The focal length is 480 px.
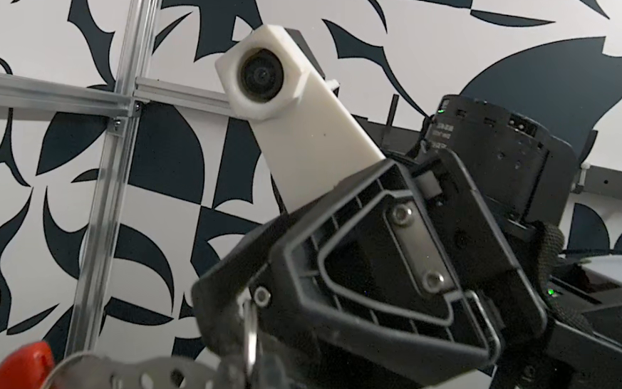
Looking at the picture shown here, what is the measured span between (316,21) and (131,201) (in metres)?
0.393

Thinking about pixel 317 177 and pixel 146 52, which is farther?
pixel 146 52

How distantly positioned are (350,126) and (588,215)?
0.584 meters

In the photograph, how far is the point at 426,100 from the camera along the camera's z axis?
686 mm

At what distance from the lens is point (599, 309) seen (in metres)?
0.256

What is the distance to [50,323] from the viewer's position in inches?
27.08

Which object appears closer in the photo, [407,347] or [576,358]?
[407,347]

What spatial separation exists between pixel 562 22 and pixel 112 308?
0.760 metres

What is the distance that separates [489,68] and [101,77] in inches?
21.63

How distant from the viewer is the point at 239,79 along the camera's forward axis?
0.653ft

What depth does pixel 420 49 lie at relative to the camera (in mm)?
680

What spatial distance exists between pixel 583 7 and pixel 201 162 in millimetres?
562

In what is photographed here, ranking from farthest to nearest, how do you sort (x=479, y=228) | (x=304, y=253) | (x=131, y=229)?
(x=131, y=229) > (x=479, y=228) > (x=304, y=253)

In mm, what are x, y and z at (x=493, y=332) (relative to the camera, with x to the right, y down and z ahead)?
(56, 39, 169)

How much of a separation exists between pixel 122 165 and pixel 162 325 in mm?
241

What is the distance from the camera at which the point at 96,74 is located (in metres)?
0.645

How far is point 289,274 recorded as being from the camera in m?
0.113

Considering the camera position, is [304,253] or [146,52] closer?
[304,253]

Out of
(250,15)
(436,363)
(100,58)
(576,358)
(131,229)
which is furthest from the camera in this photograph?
(131,229)

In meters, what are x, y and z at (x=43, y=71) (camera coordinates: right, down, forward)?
(-0.329, -0.140, 0.532)

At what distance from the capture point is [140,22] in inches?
27.39

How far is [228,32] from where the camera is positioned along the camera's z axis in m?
0.705

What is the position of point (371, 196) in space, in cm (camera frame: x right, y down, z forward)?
(1.8, 0.0, 16.0)
